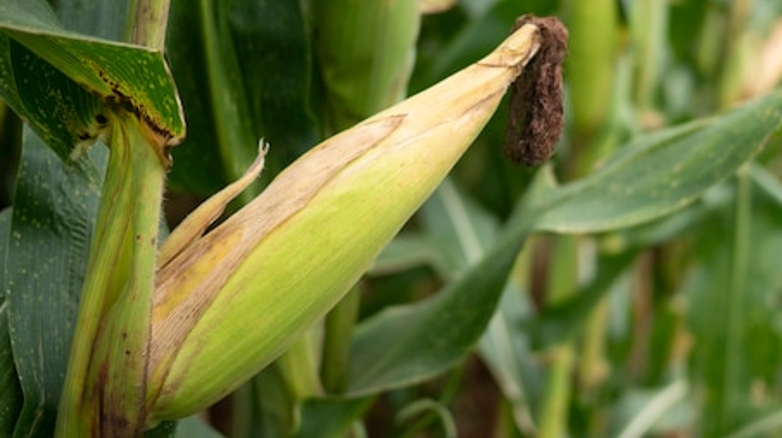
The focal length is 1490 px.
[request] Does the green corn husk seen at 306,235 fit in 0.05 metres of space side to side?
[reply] no
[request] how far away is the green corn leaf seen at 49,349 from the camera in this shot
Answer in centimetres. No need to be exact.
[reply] 69
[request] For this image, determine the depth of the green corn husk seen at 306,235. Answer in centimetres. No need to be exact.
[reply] 65
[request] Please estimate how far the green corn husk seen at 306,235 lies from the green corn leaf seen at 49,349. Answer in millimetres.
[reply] 141
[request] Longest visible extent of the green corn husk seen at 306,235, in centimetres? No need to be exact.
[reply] 23
